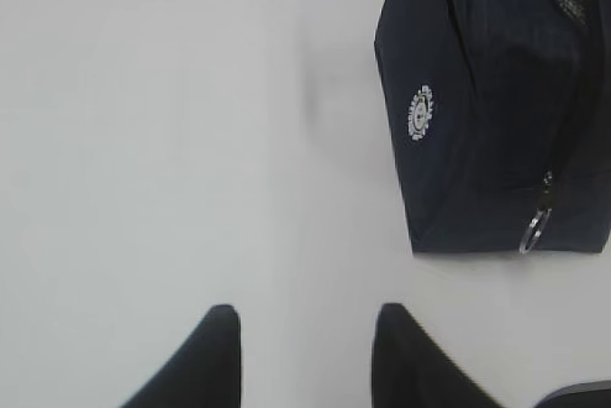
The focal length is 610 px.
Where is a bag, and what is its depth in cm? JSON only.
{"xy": [532, 41], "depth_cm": 27.6}
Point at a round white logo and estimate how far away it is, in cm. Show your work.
Pixel: (420, 115)
Endpoints: (416, 140), (425, 85)
Size in pixels = sqrt((425 - 416)**2 + (140 - 85)**2) = 56 px
Real size ~ 3.5 cm
Depth = focal length * real size / size in pixels = 610 * 3.5 / 56 = 38.1 cm
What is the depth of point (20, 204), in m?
0.458
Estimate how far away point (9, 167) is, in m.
0.482
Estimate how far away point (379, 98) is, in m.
0.493
